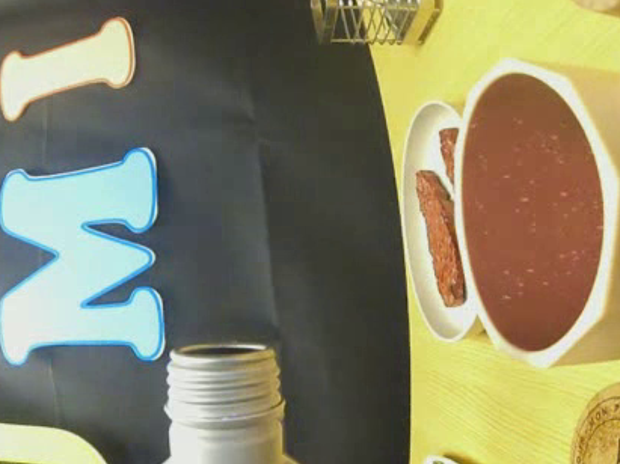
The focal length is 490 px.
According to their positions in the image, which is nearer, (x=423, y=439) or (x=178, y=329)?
(x=423, y=439)

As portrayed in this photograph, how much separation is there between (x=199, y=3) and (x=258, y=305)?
61.7 centimetres

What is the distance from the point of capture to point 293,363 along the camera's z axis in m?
0.627

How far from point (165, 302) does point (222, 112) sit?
13.23 inches

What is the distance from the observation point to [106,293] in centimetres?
66.9

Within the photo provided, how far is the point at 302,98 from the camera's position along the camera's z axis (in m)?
0.720

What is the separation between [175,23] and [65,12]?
26.6cm

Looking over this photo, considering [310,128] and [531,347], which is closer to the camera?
[531,347]

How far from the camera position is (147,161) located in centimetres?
71.6

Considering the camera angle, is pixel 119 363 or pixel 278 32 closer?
pixel 119 363

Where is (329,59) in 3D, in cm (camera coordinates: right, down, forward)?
(3.9, -31.2, 73.4)

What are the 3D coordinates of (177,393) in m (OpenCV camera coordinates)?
(-0.029, 0.041, 0.102)

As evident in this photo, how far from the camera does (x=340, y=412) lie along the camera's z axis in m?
0.609

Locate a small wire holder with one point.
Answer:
(371, 0)

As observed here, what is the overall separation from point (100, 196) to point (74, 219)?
0.057m

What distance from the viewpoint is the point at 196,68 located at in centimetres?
75.0

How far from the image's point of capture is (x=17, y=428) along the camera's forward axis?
62.9 centimetres

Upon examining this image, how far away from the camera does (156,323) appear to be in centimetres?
65.1
